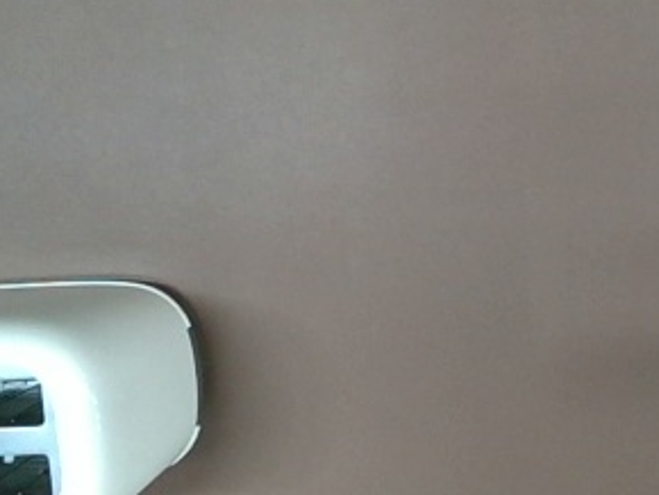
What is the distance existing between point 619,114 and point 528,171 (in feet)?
0.237

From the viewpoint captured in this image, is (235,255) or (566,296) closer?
(566,296)

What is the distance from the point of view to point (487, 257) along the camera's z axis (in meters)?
0.598

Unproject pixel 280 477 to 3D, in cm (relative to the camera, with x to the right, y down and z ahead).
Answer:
(-3.3, 16.4, 63.9)

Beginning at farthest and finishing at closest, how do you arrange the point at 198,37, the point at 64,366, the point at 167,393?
the point at 198,37
the point at 167,393
the point at 64,366

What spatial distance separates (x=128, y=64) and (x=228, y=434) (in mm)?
267

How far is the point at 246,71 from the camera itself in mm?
616

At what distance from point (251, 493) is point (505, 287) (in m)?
0.235

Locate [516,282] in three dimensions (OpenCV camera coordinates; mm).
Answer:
(129, 24, 596)

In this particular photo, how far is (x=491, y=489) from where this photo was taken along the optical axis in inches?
24.13

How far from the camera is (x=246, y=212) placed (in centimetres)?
62.5

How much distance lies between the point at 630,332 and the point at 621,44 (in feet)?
0.646

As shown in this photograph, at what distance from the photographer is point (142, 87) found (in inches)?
24.79

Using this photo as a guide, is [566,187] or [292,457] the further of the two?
[292,457]

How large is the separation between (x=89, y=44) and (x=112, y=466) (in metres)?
0.290

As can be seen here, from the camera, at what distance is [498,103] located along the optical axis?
587mm

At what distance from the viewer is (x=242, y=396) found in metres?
0.638

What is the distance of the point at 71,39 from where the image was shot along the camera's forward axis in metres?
0.635

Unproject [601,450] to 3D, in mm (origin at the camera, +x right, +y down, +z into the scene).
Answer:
(190, 143, 596)

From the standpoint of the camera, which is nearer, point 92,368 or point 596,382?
point 92,368

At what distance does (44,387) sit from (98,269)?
0.526 feet

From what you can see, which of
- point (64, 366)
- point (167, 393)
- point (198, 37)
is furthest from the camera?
point (198, 37)

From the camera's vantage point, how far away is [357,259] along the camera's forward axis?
61.4cm
